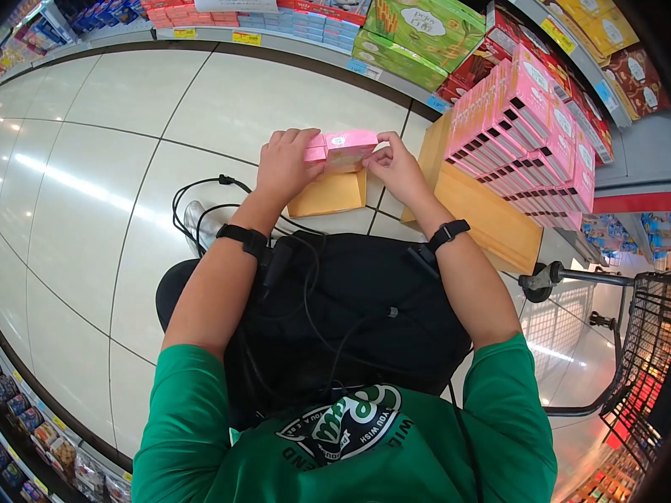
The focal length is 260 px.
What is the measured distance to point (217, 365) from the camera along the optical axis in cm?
27.5

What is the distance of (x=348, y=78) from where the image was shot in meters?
0.553

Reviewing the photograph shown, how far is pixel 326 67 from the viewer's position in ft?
1.768

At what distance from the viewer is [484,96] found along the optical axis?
13.12 inches

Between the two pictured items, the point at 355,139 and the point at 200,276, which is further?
the point at 355,139

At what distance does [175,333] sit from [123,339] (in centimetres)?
53.6

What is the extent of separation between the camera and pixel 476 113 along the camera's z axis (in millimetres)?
359

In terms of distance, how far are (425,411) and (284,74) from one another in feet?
2.543

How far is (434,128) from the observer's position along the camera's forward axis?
1.779ft

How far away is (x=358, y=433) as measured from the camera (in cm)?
26.3

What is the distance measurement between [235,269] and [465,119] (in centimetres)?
47.5

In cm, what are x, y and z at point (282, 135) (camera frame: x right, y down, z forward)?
(-8.5, -19.3, 39.1)

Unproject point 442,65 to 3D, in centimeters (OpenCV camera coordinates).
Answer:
(22.1, -37.4, 38.4)

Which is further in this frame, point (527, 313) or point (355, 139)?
point (527, 313)

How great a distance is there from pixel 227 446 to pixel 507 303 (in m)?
0.407

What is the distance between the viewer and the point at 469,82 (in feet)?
1.278

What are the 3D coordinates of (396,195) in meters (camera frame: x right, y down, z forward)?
(0.100, -0.092, 0.408)

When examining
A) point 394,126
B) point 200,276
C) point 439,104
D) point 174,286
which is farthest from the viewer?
point 394,126

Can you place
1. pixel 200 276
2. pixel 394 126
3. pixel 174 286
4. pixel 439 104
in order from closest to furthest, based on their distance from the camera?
pixel 200 276, pixel 174 286, pixel 439 104, pixel 394 126

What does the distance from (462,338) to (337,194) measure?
0.401 meters

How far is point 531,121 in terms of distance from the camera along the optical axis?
0.247 m

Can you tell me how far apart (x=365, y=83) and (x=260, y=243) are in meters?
0.506
